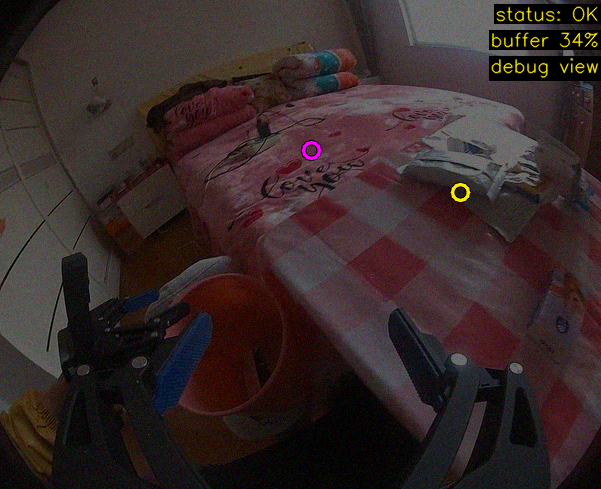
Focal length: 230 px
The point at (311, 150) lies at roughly 27.8 in from the camera.
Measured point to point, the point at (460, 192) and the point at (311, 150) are 22.3 in apart.
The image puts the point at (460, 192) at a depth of 8.9 in.
